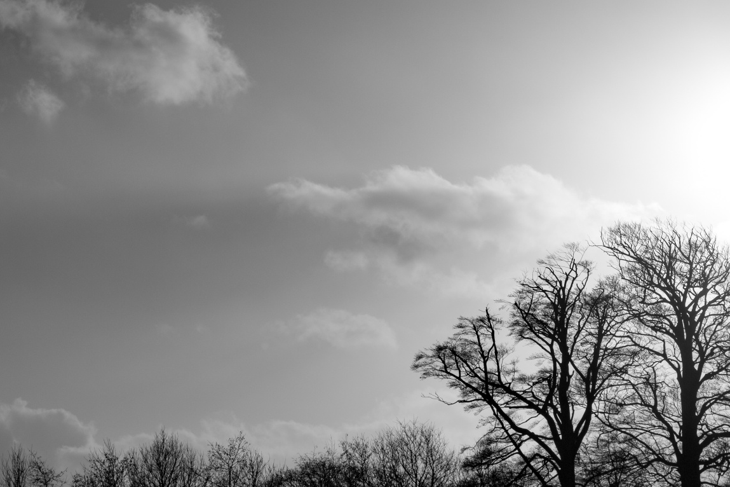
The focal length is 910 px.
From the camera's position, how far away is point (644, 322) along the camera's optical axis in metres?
28.6

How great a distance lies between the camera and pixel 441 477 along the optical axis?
54.5 meters

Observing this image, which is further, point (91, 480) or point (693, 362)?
point (91, 480)

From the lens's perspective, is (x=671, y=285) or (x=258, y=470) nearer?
(x=671, y=285)

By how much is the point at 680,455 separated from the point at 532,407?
4759 millimetres

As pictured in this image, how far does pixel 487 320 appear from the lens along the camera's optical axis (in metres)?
30.0

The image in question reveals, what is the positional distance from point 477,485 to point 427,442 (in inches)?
1112

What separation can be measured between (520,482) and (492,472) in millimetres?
919

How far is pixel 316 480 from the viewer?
54.0 m

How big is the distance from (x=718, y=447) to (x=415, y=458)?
30351 mm

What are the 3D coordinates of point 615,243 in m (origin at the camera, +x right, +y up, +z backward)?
(8.15, -0.02, -29.68)

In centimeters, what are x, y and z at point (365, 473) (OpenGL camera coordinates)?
(0, -1390, -5454)

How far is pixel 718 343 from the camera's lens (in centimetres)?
2757

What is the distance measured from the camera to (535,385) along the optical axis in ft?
96.5

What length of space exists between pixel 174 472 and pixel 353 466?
1167 cm

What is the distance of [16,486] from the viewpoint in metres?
55.7

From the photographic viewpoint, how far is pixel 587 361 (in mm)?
29938

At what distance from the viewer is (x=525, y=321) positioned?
29881 millimetres

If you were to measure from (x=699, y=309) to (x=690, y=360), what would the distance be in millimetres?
1603

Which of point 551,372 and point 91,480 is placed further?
point 91,480

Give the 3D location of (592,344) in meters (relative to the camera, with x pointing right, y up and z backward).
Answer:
(7.48, -3.31, -29.81)
